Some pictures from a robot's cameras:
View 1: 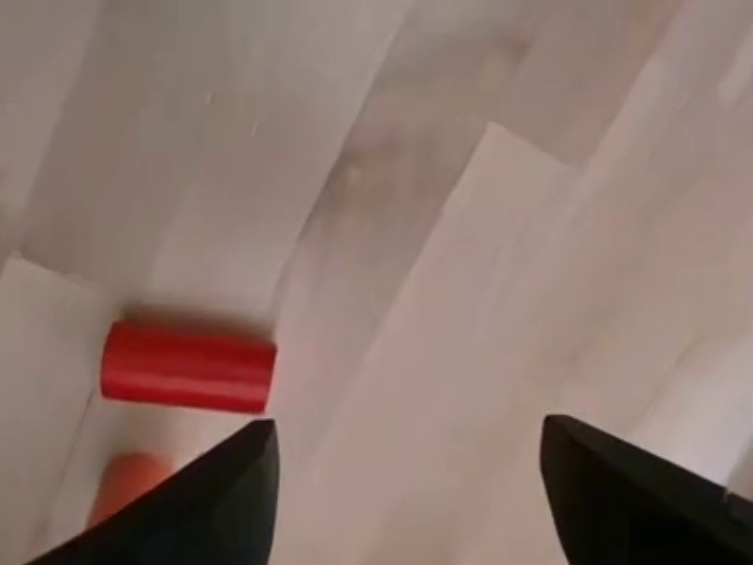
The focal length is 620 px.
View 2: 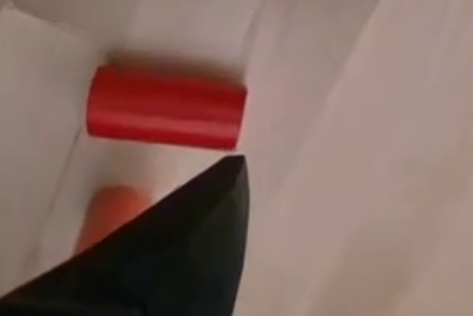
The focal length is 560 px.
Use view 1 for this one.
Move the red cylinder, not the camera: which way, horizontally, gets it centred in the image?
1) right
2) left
1) right
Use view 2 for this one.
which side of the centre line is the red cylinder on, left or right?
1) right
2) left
2) left
